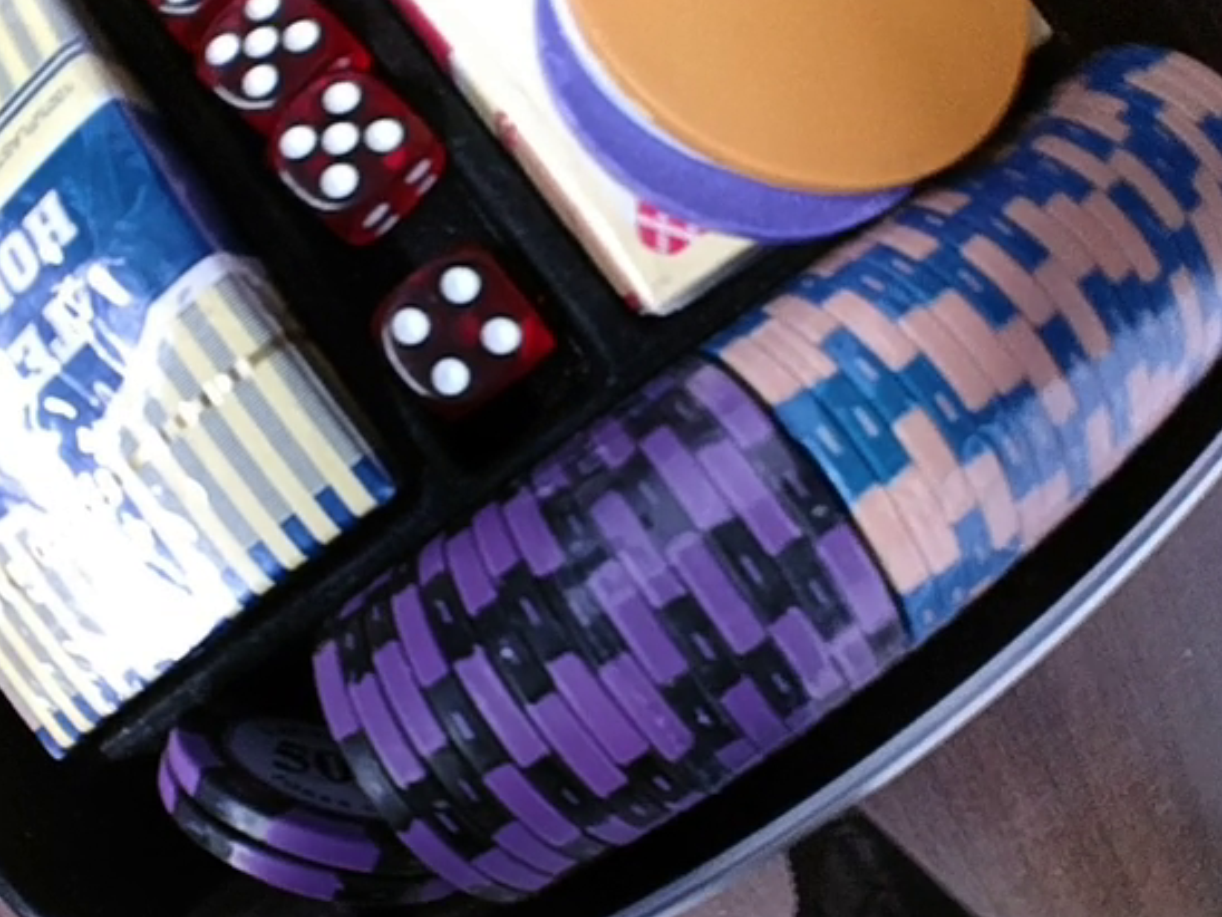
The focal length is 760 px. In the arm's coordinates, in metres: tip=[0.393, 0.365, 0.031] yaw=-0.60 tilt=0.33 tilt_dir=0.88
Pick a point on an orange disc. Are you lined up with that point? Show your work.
Orange disc: at (828, 45)
Going straight down, the gripper lands at: (576, 838)
Gap right in the image ≈ 0.024 m
Gap up in the image ≈ 0.091 m
Image right, in the arm's axes = (cos(yaw), sin(yaw)) = (cos(-0.60), sin(-0.60)) = (0.825, -0.565)
Image up, in the arm's axes = (-sin(yaw), cos(yaw)) = (0.565, 0.825)
Move = gap right × image right + gap up × image up = 0.024 × (0.825, -0.565) + 0.091 × (0.565, 0.825) = (0.071, 0.062) m
Goal = tip + move = (0.393, 0.365) + (0.071, 0.062) = (0.464, 0.427) m
Length of the move = √(0.071² + 0.062²) = 0.094 m
Lined up (within 0.02 m)? 0.094 ≥ 0.02, so no
